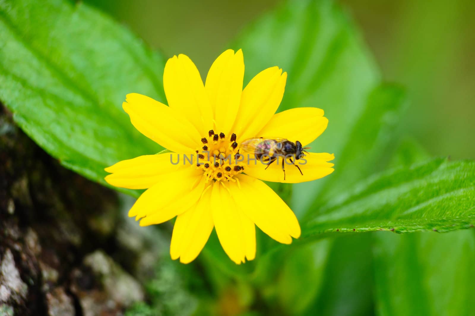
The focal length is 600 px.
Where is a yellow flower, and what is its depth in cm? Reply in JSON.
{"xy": [217, 137], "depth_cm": 6.7}
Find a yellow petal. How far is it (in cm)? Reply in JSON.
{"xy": [291, 172], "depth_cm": 6.2}
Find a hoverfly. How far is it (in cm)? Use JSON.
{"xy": [274, 150], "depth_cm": 6.2}
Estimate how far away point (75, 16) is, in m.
0.077
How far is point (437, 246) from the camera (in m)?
0.078
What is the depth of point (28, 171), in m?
0.070
